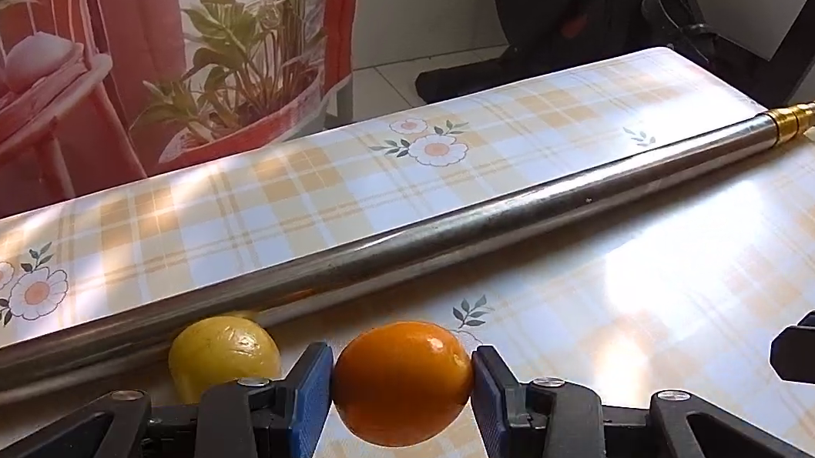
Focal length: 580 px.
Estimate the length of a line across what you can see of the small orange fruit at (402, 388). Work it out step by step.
True span ~ 3.2 cm
Endpoints: (402, 322), (402, 446)
Apparent span = 446 - 322 = 124 px
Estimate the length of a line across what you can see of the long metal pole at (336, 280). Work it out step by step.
True span ~ 2.5 cm
Endpoints: (327, 249), (343, 301)
Apparent span = sqrt((343 - 327)**2 + (301 - 249)**2) = 54 px
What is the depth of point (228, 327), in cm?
22.2
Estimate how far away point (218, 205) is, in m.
0.34
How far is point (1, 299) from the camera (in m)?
0.27
